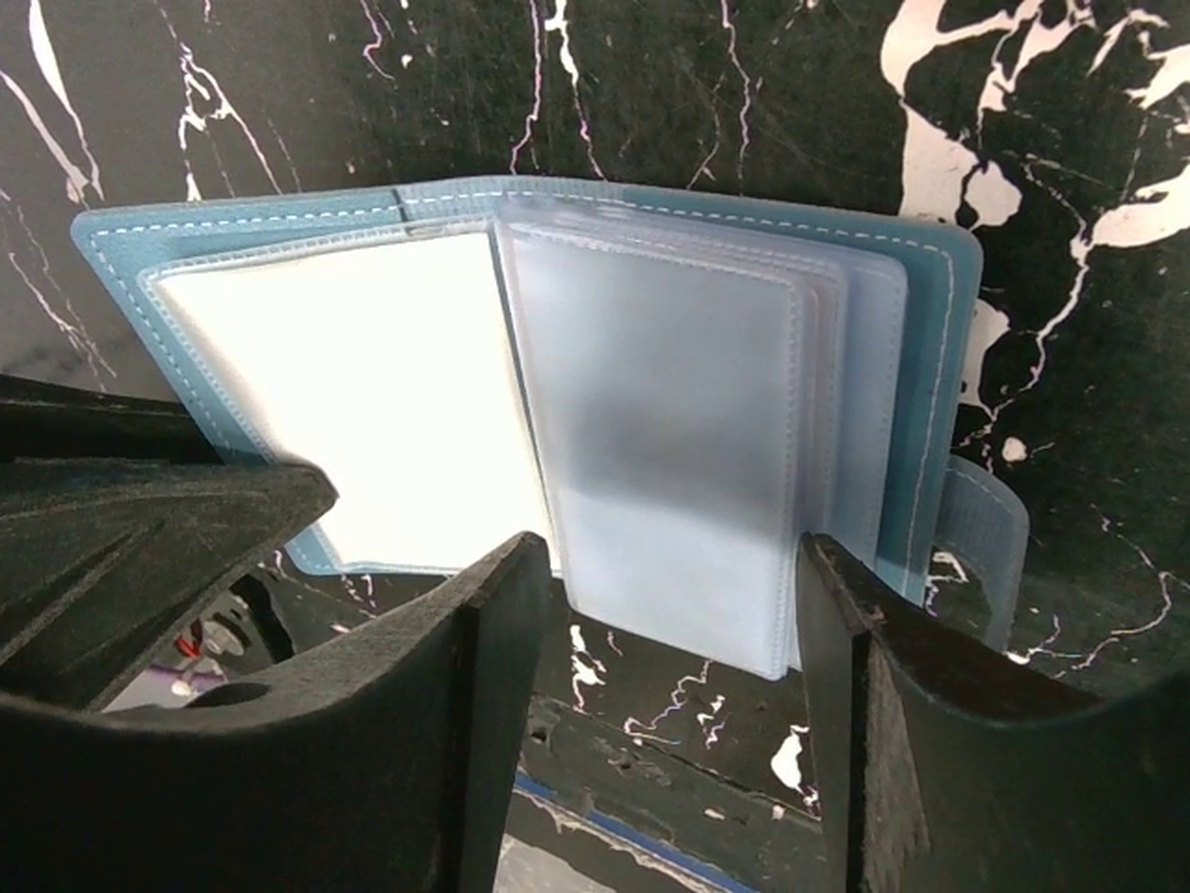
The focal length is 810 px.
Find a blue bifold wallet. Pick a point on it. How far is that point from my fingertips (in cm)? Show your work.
Where the fingertips would meet: at (665, 550), depth ≈ 14.9 cm
Blue bifold wallet: at (638, 371), depth ≈ 14.3 cm
Ahead = object depth − fingertip depth = 14.3 − 14.9 = -0.6 cm
Right of the fingertips ≈ -0.4 cm
Down from the fingertips ≈ -3.2 cm
Distance = √(ahead² + right² + down²) = √((-0.6)² + (-0.4)² + (-3.2)²) = 3.3 cm
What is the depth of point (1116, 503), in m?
0.13
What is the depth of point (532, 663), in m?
0.14
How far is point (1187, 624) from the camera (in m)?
0.14
